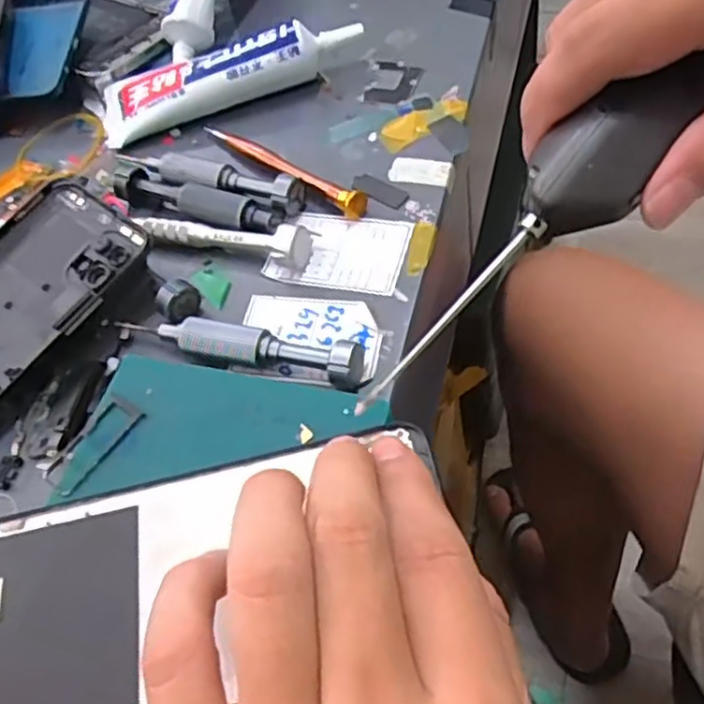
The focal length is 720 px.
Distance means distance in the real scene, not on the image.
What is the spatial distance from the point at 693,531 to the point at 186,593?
1.212 ft

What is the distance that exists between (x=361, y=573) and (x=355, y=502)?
2.0cm

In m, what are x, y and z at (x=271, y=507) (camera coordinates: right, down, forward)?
(-0.019, 0.038, 0.175)

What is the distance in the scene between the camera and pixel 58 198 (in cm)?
33.4

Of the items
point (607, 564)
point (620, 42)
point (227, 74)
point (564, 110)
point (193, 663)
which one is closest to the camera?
point (193, 663)

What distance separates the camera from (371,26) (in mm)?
397

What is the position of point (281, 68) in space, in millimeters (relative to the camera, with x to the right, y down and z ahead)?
(-36, -142, 361)

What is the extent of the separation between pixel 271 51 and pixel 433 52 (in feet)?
0.278

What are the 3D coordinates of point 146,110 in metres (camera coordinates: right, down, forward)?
(-0.105, -0.123, 0.368)

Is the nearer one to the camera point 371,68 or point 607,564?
point 371,68

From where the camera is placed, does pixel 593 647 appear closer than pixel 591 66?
No

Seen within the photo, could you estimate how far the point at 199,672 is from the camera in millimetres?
163

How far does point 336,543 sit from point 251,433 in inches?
3.59

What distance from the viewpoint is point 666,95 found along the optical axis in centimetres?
22.2

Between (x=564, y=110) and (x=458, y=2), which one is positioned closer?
(x=564, y=110)

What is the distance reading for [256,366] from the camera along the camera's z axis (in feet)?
0.919

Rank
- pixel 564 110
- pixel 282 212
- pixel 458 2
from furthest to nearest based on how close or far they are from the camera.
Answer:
pixel 458 2 → pixel 282 212 → pixel 564 110

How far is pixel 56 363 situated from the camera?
30.1cm

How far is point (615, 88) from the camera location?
0.221 meters

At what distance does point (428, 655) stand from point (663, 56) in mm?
177

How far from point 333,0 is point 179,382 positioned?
0.892ft

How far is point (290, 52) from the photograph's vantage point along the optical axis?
0.359 metres

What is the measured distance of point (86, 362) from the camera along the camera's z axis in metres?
0.297
